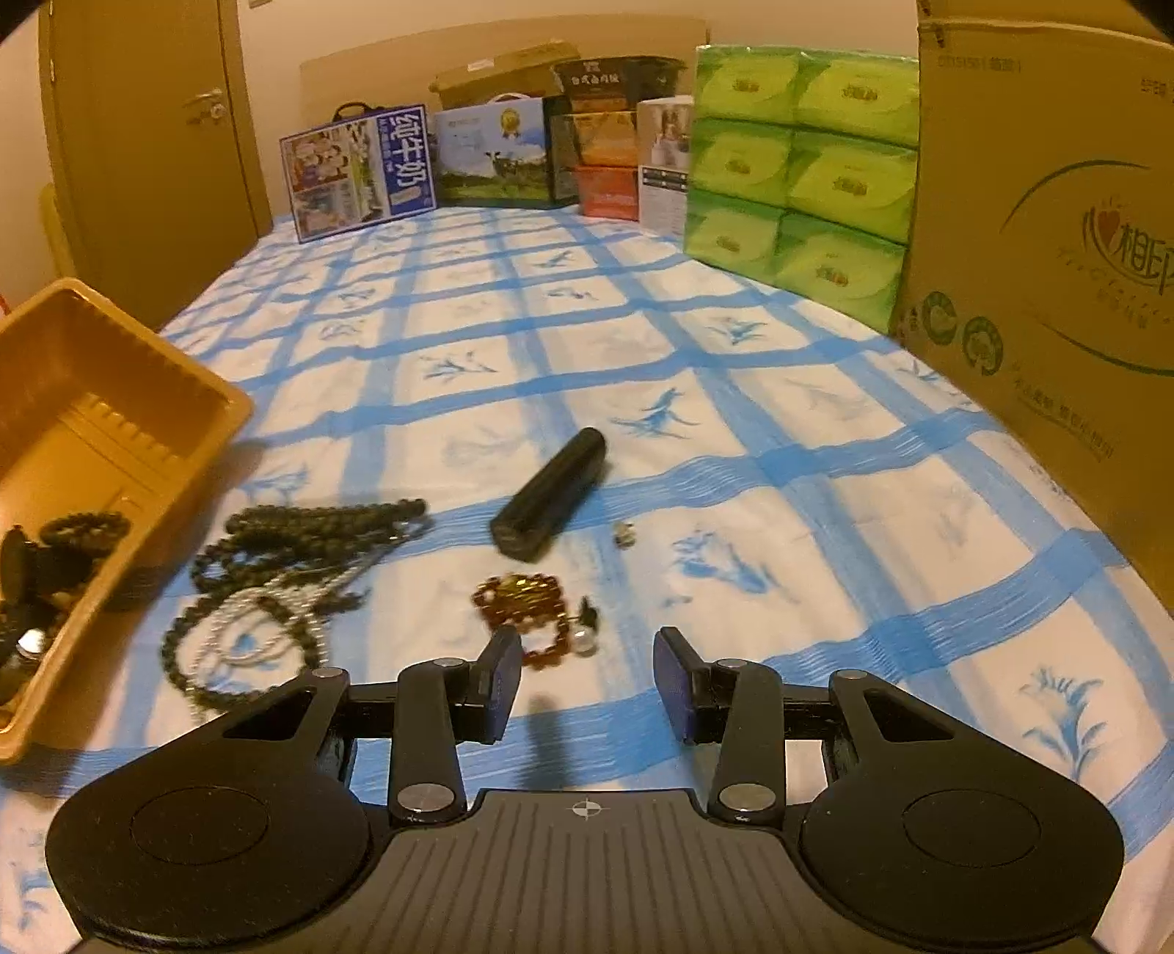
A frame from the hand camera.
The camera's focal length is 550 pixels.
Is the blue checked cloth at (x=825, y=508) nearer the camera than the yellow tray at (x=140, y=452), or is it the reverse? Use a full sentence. Comparing the blue checked cloth at (x=825, y=508) and the yellow tray at (x=140, y=452), the smaller distance from the camera belongs to the blue checked cloth.
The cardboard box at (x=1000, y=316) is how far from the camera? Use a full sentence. The range from the camera to the cardboard box at (x=1000, y=316) is 264 mm.
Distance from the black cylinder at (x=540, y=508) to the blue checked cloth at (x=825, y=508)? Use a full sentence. The estimated distance from the black cylinder at (x=540, y=508) to the blue checked cloth at (x=825, y=508) is 133 mm.
